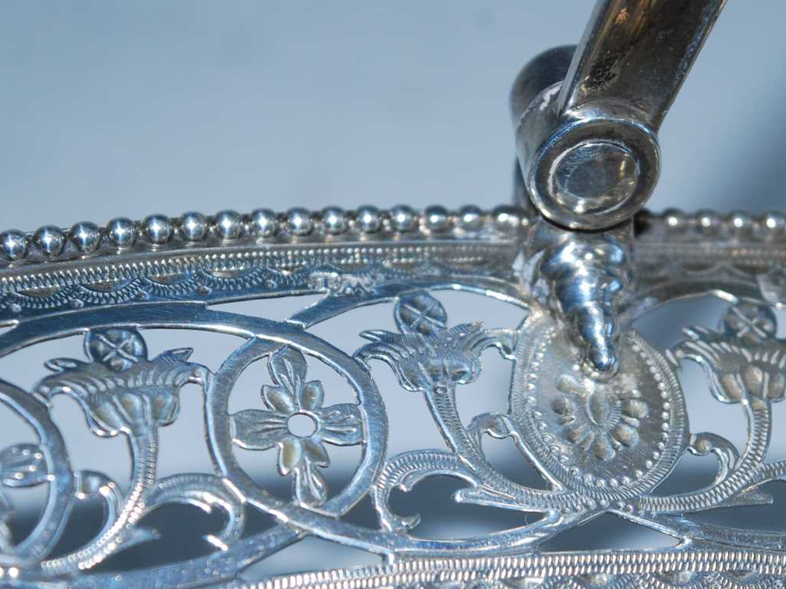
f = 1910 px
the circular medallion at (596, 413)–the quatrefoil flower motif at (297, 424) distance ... 1.3 in
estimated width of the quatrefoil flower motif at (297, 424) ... 0.5 in
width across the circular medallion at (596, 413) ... 0.7 in
